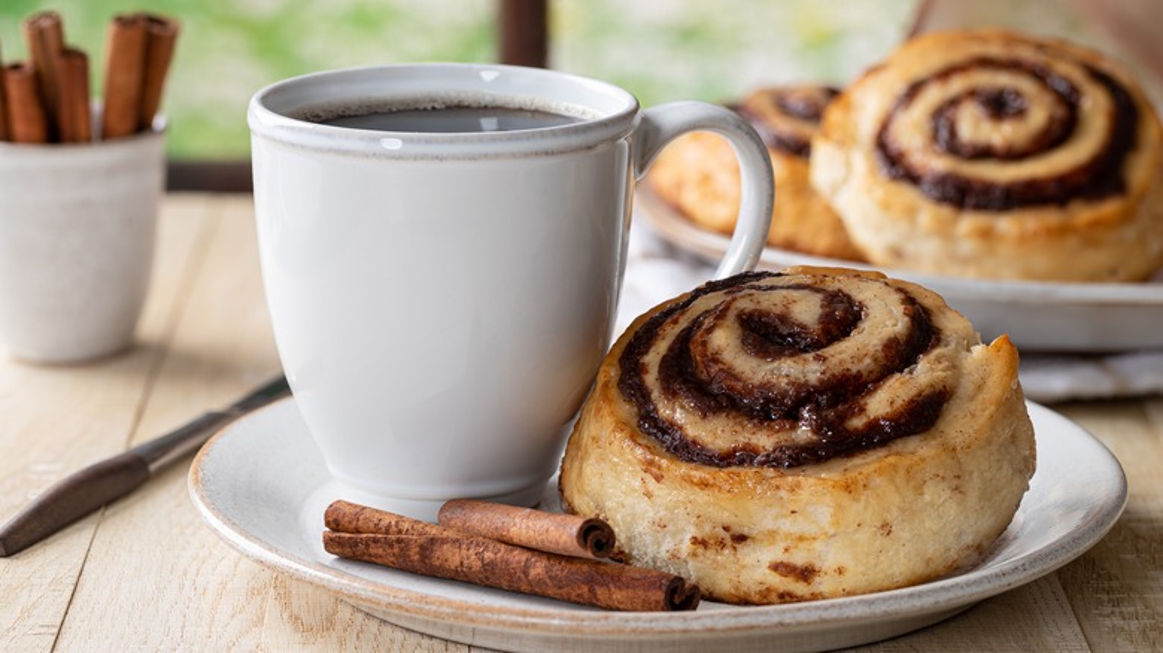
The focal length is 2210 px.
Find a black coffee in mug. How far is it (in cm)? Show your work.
Position in the image: (448, 118)
Edge pixels: (313, 121), (579, 118)
Size in the image = sqrt((579 - 313)^2 + (121 - 118)^2) = 266 px
Actual size ≈ 6.4 cm
Depth = focal length * actual size / size in the image = 2210 * 6.4 / 266 = 53.2 cm
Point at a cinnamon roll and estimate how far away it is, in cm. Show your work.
Position in the image: (801, 439)
Edge pixels: (568, 448), (1029, 430)
Size in the image = sqrt((1029 - 568)^2 + (448 - 430)^2) = 461 px
Actual size ≈ 9.9 cm
Depth = focal length * actual size / size in the image = 2210 * 9.9 / 461 = 47.5 cm
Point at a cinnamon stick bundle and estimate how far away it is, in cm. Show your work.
Position in the image: (500, 564)
Edge pixels: (327, 531), (697, 603)
Size in the image = sqrt((697 - 327)^2 + (603 - 531)^2) = 377 px
Actual size ≈ 8.1 cm
Depth = focal length * actual size / size in the image = 2210 * 8.1 / 377 = 47.5 cm
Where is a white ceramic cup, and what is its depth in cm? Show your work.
Position in the image: (455, 266)
Edge pixels: (312, 436), (612, 87)
Size in the image = sqrt((612 - 312)^2 + (436 - 87)^2) = 460 px
Actual size ≈ 10.4 cm
Depth = focal length * actual size / size in the image = 2210 * 10.4 / 460 = 50.0 cm
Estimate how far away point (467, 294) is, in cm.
48.8
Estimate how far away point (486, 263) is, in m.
0.487
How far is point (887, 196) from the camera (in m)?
0.679
